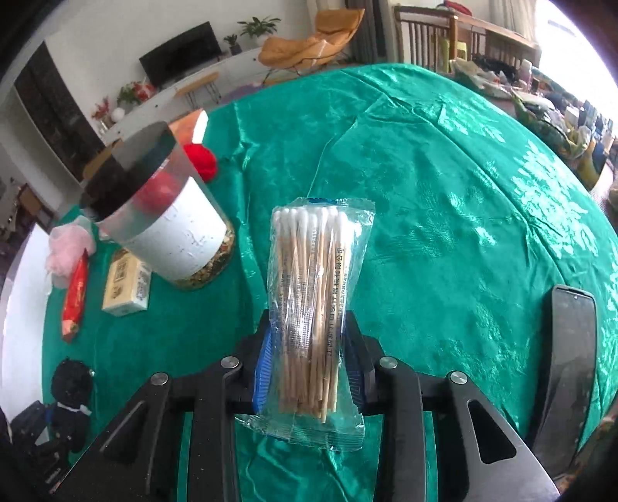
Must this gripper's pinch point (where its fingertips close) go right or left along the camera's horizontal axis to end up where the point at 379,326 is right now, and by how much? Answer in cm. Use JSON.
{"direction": "right", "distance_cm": 4.6}

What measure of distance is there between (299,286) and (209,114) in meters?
0.485

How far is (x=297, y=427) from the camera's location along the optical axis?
9.4 cm

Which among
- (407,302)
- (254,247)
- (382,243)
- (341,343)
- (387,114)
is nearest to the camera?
(341,343)

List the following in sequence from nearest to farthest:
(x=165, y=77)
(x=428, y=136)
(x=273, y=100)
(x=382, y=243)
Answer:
(x=382, y=243)
(x=428, y=136)
(x=273, y=100)
(x=165, y=77)

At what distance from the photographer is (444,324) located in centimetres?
13.2

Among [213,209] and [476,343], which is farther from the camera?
[213,209]

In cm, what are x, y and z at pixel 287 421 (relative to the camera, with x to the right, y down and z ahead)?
(-0.8, 8.0, 9.5)

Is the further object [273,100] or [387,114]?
[273,100]

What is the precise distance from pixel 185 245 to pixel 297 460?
16.1cm

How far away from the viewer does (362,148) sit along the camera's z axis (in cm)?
23.7

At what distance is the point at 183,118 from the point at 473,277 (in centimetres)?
52.5

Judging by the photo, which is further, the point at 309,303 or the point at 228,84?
the point at 228,84

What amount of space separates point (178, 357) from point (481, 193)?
0.301 metres

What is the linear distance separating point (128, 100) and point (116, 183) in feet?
10.232

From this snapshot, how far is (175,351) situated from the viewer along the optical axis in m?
0.162

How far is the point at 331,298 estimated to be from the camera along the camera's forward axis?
11.1 cm

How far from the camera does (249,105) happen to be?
0.380 m

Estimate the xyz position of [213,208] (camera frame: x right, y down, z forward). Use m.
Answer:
(-0.073, -0.038, 0.177)

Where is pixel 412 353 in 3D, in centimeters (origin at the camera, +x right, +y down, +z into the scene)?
(6.7, 6.1, 12.9)

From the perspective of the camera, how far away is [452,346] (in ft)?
0.404

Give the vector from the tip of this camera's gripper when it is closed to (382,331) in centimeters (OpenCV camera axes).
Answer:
(4.8, 1.1, 1.2)

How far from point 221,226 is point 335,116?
226mm

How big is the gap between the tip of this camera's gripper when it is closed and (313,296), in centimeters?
2.5

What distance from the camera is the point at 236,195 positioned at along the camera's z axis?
236 millimetres

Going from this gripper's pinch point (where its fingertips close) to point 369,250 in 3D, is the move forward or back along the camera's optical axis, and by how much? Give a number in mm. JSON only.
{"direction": "forward", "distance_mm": 44}

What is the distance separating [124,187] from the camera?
10.1cm
